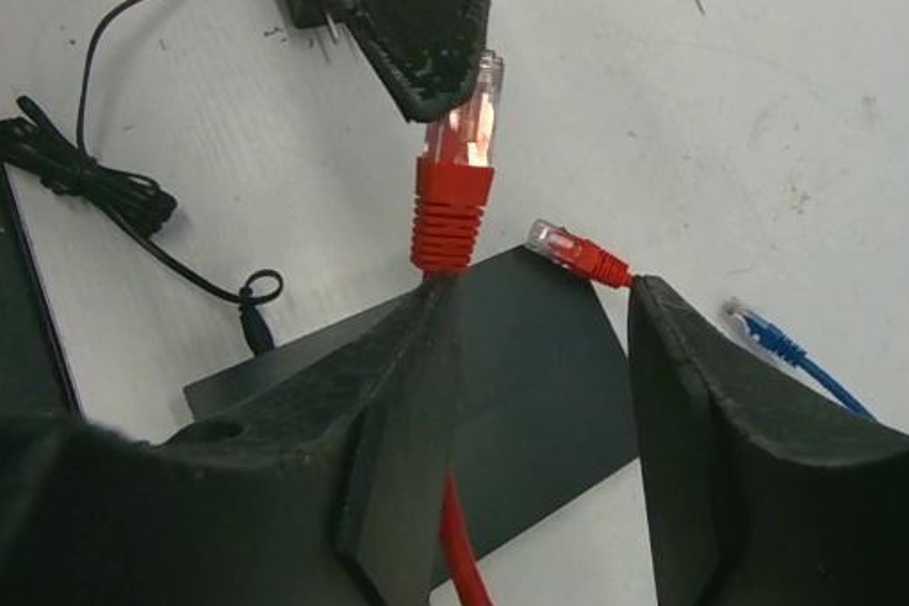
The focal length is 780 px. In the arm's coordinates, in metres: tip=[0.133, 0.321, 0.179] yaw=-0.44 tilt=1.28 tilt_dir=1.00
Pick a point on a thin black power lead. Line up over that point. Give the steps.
Thin black power lead: at (95, 179)
Where the gripper would land: (362, 399)
Error right in the picture ≈ -0.105 m
Error up in the picture ≈ 0.070 m
Picture right, in the arm's axes = (cos(yaw), sin(yaw)) = (cos(-0.44), sin(-0.44)) = (0.905, -0.426)
Picture up, in the arm's axes = (-sin(yaw), cos(yaw)) = (0.426, 0.905)
Move = error right · picture right + error up · picture up = -0.105 · (0.905, -0.426) + 0.070 · (0.426, 0.905) = (-0.065, 0.108) m
Target = tip + move = (0.133, 0.321) + (-0.065, 0.108) = (0.068, 0.429) m
Distance to move = √((-0.065)² + 0.108²) = 0.126 m
Already lined up (within 0.02 m)? 0.126 ≥ 0.02, so no
